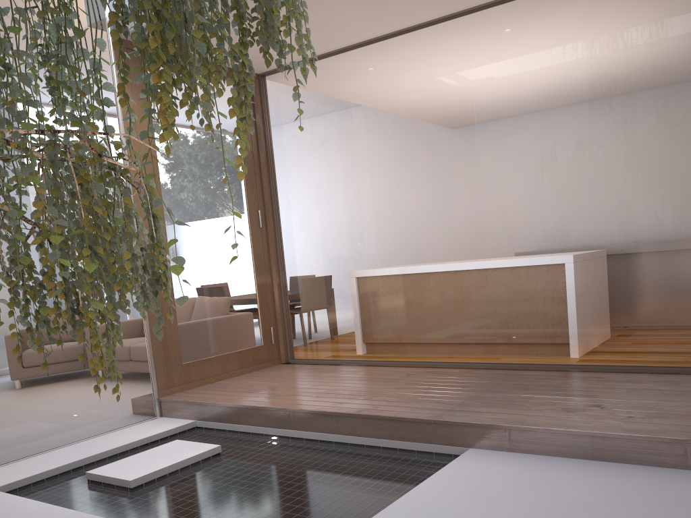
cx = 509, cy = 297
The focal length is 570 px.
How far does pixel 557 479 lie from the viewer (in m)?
2.39

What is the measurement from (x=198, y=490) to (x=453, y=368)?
1.89 meters

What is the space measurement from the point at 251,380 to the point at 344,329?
2.57ft

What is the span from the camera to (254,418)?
11.7ft

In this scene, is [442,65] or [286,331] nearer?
[442,65]

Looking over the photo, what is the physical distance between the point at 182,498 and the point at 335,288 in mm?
2235

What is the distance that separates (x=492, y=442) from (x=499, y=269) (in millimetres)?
1467

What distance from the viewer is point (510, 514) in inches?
82.9

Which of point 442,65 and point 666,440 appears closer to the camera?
point 666,440

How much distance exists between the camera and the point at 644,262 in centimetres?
348

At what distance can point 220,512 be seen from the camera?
8.07 feet

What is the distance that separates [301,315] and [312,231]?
0.74m

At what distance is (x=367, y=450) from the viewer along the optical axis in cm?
310

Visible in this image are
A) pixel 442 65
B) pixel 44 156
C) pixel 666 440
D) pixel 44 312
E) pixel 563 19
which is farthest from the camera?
pixel 442 65

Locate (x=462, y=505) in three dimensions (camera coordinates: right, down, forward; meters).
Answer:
(-0.15, 0.81, 2.22)

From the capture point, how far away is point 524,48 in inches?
145

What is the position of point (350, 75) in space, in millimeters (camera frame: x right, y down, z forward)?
(-1213, -1691, 4331)

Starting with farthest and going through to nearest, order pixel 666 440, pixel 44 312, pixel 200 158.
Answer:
pixel 200 158 > pixel 666 440 > pixel 44 312

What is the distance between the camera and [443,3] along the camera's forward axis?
3697 millimetres

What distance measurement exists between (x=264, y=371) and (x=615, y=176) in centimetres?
316

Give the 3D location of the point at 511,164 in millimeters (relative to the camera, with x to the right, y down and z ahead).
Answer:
(23, -890, 3811)

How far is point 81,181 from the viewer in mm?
1418
